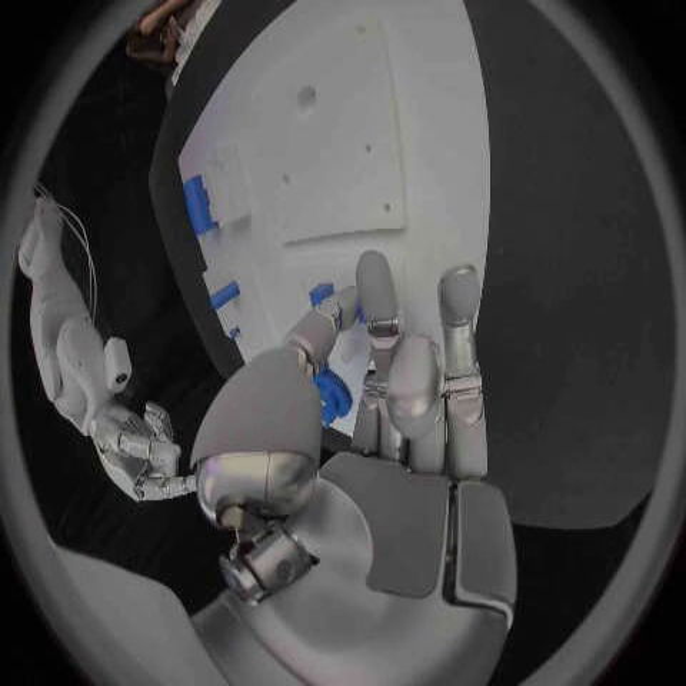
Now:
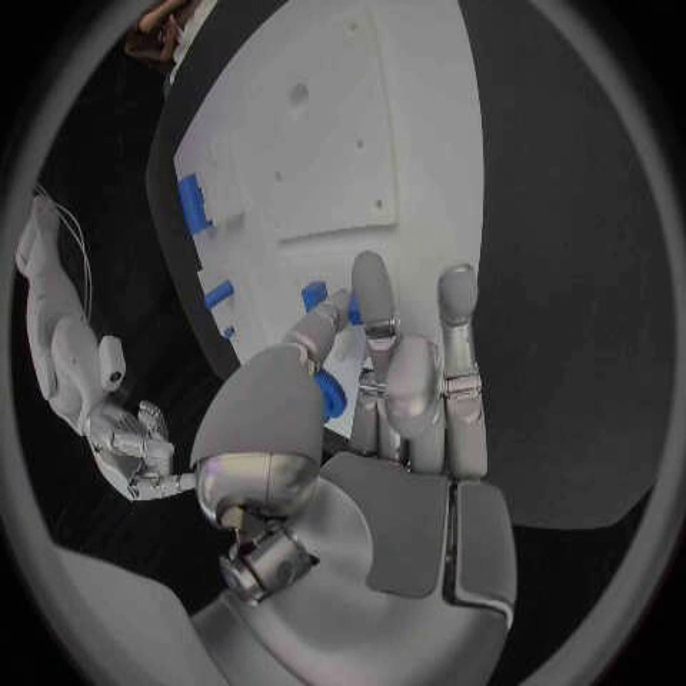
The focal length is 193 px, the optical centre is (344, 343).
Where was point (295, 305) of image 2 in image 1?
[301, 305]
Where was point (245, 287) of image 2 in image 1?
[251, 288]
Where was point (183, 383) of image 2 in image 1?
[187, 383]
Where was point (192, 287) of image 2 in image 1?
[196, 288]
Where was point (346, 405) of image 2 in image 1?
[351, 404]
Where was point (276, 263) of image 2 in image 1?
[283, 265]
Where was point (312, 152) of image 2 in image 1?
[320, 155]
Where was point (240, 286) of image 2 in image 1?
[246, 287]
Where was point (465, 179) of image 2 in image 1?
[472, 184]
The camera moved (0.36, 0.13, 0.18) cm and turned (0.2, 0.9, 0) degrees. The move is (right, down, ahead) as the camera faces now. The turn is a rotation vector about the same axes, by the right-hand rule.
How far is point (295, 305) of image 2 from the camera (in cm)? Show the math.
Match in image 1: (301, 305)
Lens distortion: small
Without the rotation = (301, 305) rotated by (-0.2, -0.9, 0) degrees = (298, 306)
Parallax in x = 298 - 295 = 3 px, too small to triangulate
Depth ~ 18.8 cm
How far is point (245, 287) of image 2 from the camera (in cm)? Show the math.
Match in image 1: (251, 288)
Lens distortion: too large to triangulate
Depth ~ 21.5 cm
